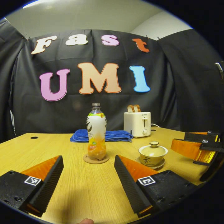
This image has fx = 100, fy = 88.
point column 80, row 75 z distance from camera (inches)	29
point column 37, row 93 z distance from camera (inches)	24
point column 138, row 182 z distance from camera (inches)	3
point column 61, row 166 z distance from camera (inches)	4
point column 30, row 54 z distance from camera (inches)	22
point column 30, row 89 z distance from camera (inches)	23
